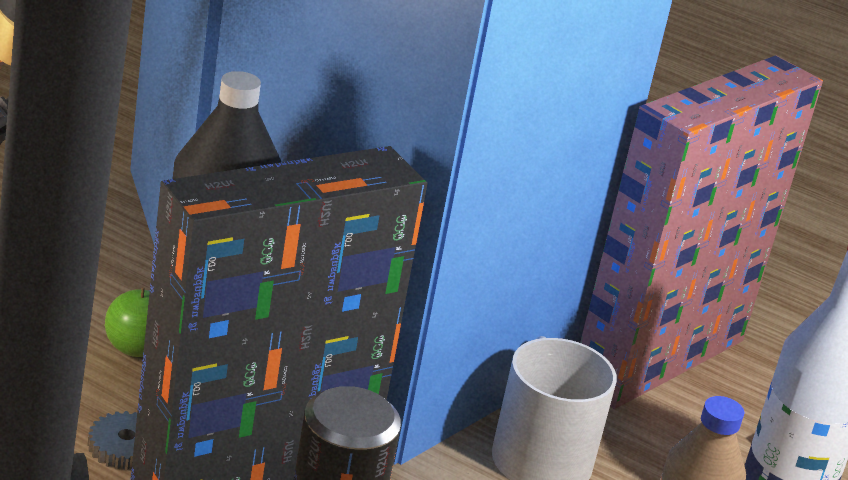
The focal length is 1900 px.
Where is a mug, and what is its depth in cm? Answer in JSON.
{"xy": [550, 422], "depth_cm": 155.0}
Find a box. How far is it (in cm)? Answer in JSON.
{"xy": [696, 221], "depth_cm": 163.7}
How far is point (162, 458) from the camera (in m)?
1.435
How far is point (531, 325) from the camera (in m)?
1.647
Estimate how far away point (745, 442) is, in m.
1.693
